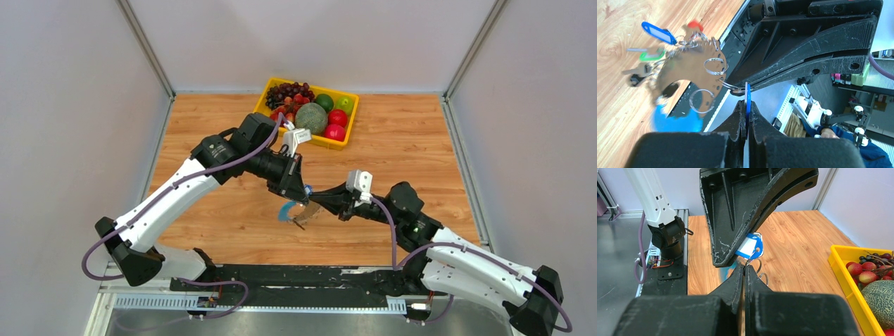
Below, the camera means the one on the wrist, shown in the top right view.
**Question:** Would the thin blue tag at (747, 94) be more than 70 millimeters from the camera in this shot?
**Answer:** yes

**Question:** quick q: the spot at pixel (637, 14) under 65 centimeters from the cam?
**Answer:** yes

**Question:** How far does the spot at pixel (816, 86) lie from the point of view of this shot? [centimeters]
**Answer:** 312.1 centimeters

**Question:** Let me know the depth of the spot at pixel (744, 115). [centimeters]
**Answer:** 10.2 centimeters

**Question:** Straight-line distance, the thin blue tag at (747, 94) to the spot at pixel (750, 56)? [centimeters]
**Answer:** 4.9 centimeters

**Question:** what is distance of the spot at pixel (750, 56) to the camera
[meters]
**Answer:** 0.151 meters

